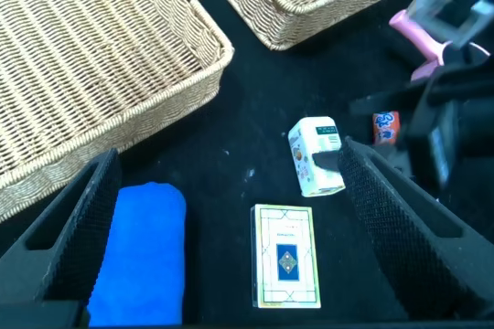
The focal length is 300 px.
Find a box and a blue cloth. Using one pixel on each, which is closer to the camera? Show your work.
Box: pixel (285, 281), depth: about 27.3 cm
Blue cloth: pixel (136, 296), depth: about 22.2 cm
Comparison: 22.2 < 27.3
Closer to the camera: blue cloth
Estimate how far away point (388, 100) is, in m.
0.27
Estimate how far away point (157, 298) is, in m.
0.22
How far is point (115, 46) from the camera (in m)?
0.35
